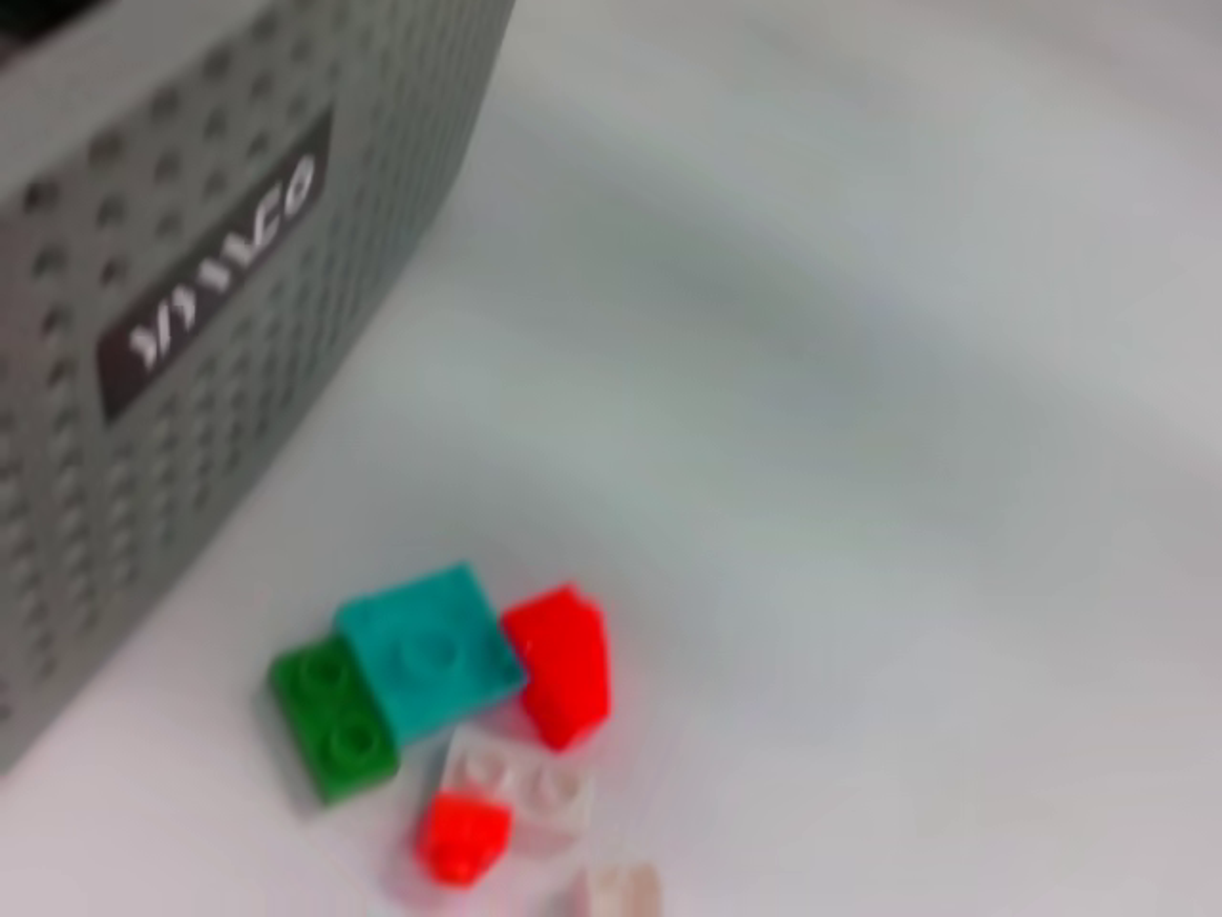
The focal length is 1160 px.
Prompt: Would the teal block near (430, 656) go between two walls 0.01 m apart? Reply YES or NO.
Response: NO.

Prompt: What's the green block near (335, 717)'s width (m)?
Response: Something like 0.017 m.

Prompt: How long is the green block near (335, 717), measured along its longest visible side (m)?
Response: Probably 0.032 m.

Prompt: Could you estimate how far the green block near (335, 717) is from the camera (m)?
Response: Roughly 0.230 m.

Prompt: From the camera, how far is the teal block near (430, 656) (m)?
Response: Estimated at 0.243 m.

